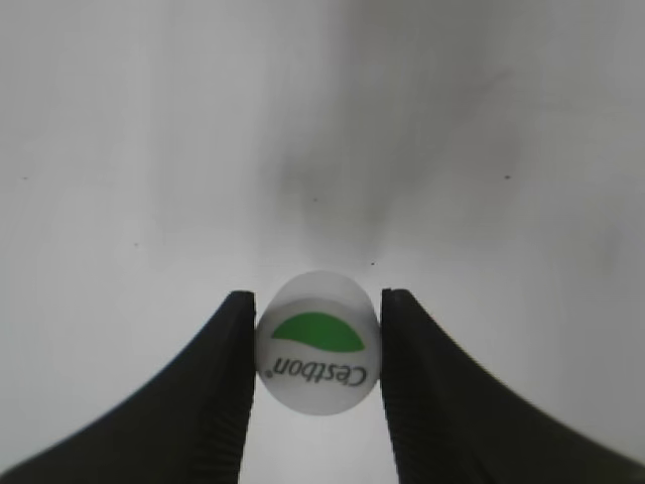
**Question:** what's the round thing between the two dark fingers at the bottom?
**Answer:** a white bottle cap

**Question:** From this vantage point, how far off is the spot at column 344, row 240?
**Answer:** About 6.2 inches.

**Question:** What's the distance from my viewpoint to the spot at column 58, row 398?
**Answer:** Its depth is about 7.1 inches.

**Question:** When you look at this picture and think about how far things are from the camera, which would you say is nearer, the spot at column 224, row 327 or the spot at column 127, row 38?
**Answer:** The spot at column 224, row 327.

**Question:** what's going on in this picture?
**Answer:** two dark gripper fingers are on either side of a round white bottle cap with a green logo, over a plain greyish-white surface with a few dark specks.

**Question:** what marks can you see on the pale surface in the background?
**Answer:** it has a few small dark specks scattered on it.

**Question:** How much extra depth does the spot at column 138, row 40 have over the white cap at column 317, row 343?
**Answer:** I'd say 1.7 inches.

